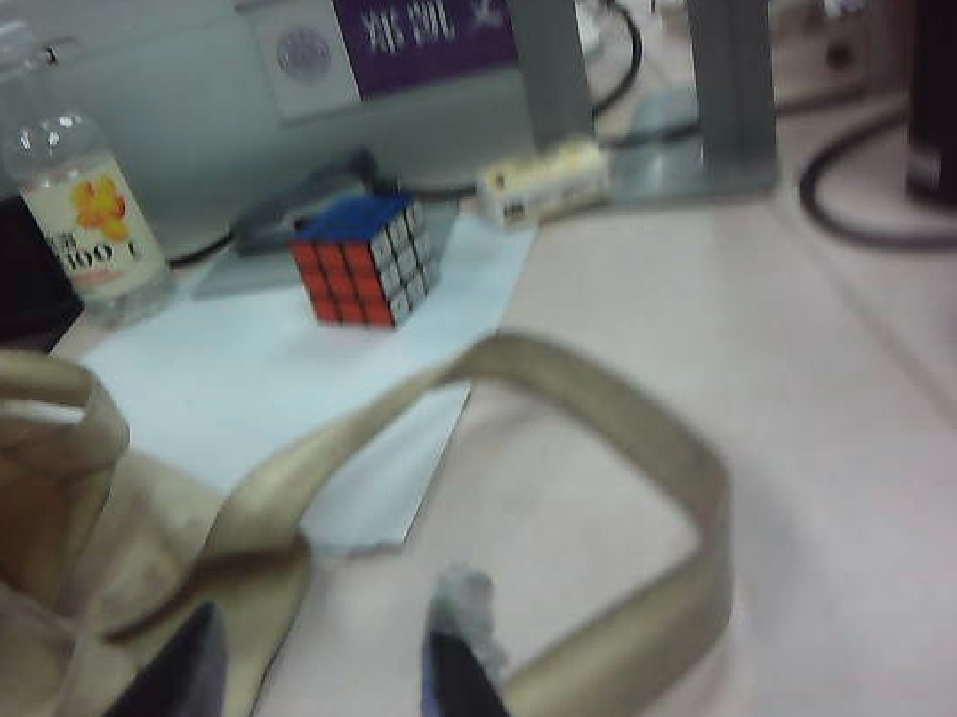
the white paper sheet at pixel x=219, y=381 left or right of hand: left
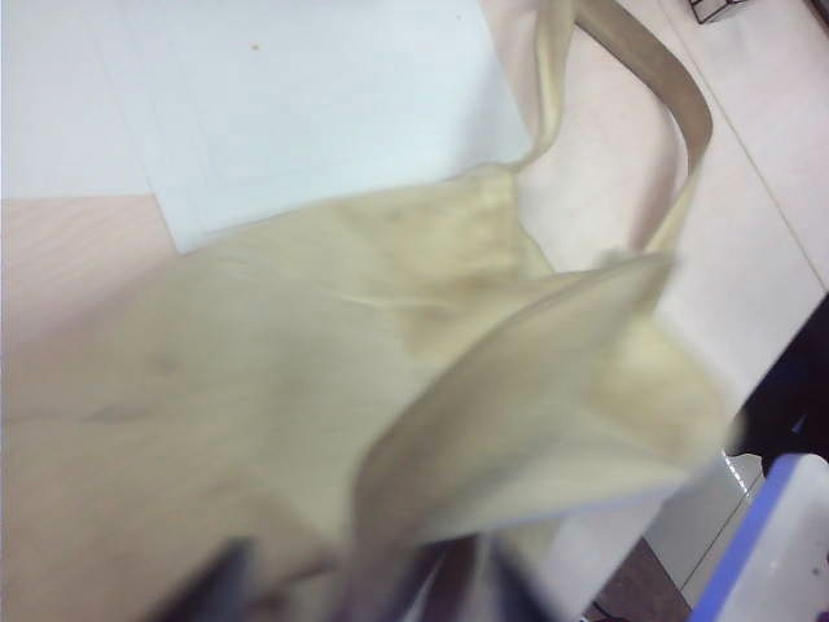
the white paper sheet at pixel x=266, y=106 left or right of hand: left
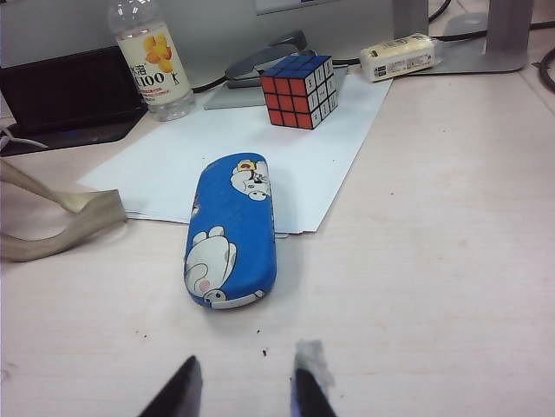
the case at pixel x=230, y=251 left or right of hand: left
